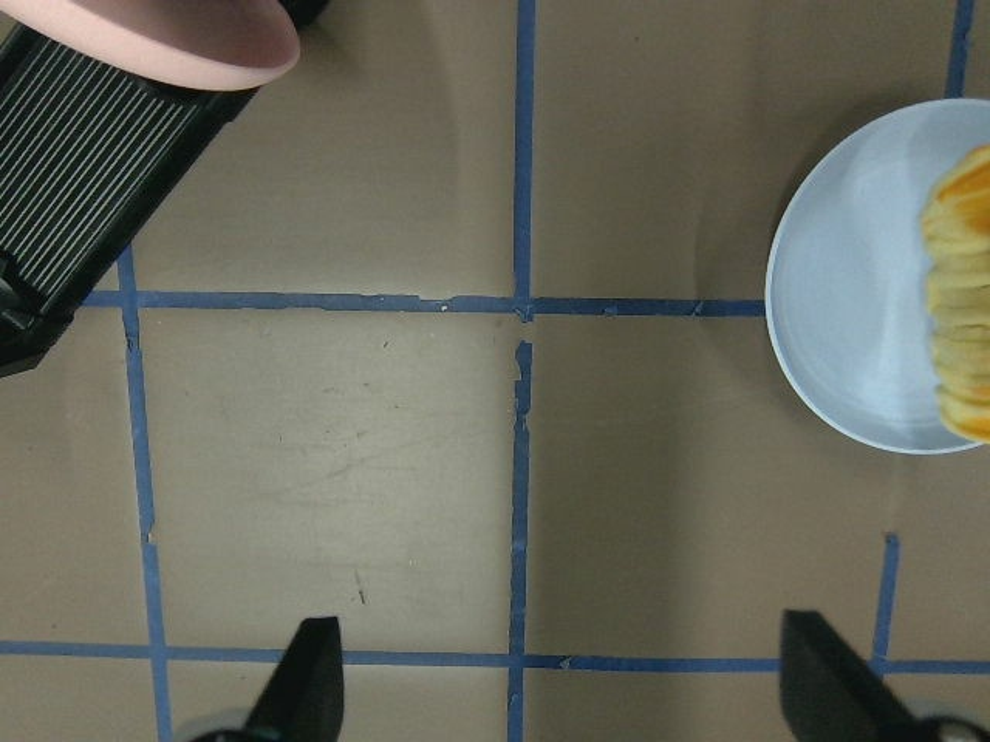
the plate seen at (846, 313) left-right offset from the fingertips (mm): right 191
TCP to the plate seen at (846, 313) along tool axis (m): 0.28
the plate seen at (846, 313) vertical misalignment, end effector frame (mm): up 63
